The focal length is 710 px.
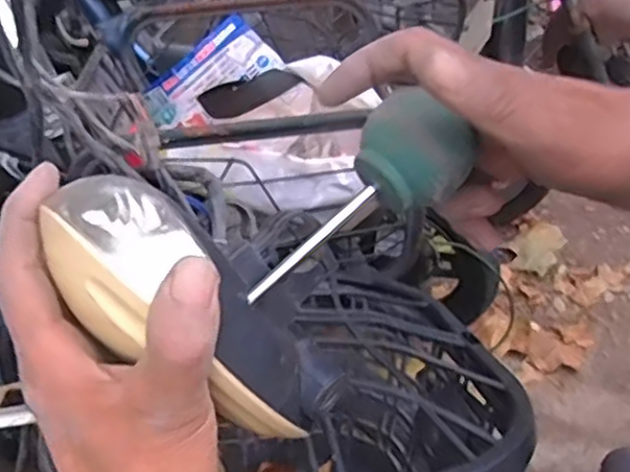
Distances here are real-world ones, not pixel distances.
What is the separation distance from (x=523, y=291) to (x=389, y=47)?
3.664 feet

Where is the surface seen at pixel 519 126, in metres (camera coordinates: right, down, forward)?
(0.075, -0.040, 0.250)

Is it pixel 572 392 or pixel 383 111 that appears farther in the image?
pixel 572 392

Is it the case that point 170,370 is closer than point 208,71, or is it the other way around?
point 170,370

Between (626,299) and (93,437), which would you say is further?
(626,299)

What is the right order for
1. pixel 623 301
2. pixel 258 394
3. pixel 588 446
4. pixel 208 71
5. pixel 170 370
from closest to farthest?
pixel 170 370 < pixel 258 394 < pixel 208 71 < pixel 588 446 < pixel 623 301

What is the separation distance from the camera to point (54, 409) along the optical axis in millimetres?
265

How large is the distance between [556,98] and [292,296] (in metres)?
0.131

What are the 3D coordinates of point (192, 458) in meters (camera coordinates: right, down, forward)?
(-0.042, 0.078, 0.255)

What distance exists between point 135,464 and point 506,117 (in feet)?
0.585

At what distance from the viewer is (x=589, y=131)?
0.251 metres

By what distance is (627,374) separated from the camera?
118.8cm

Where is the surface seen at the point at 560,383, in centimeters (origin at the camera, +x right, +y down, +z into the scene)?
(41.6, 25.1, 117.0)

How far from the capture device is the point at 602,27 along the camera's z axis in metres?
1.414

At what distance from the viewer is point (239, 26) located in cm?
74.5

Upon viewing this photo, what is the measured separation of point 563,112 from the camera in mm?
253

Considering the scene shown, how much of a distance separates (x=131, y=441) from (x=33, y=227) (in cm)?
9.4

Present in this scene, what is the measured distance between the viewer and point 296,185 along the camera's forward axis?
0.575 m

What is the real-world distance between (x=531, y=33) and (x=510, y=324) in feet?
3.602

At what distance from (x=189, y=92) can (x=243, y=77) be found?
0.060 meters

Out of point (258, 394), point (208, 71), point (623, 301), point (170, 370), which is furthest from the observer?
point (623, 301)

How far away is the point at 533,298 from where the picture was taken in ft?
4.320

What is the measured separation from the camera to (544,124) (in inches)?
9.83
